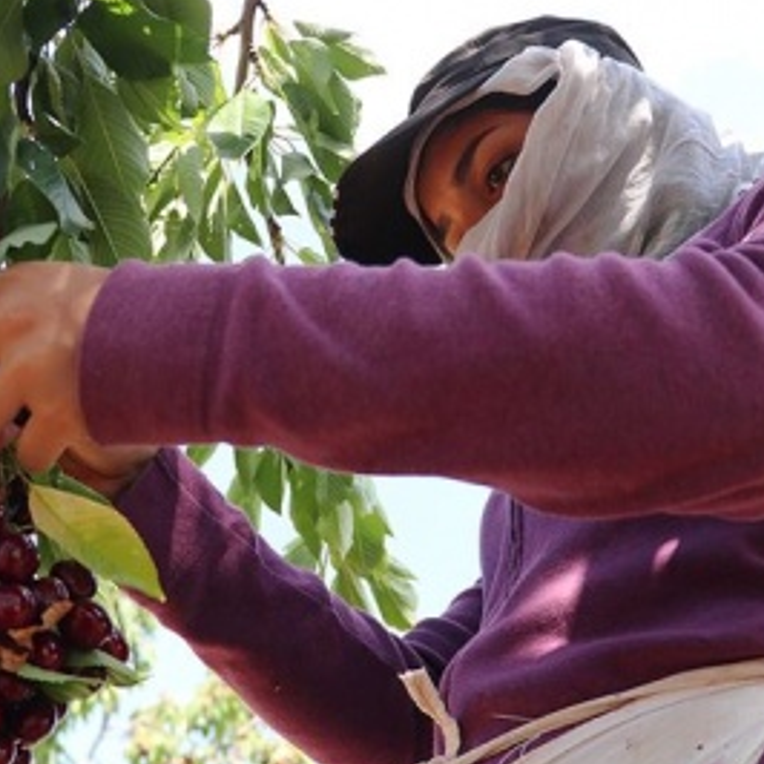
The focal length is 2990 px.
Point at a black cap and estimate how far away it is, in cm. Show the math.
Position in the image: (432, 99)
Edge pixels: (337, 248), (555, 18)
Size in the image = √((555 - 337)² + (248 - 18)²) = 317 px
Physical size ≈ 20.9 cm
Depth = focal length · physical size / size in the image = 2990 · 20.9 / 317 = 197.1 cm
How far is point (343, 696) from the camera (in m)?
1.831
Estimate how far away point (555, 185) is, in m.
1.767
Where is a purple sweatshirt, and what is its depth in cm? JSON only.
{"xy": [607, 466], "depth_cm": 132.2}
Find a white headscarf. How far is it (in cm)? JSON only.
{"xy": [604, 162], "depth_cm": 176.4}
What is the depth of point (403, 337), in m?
1.336
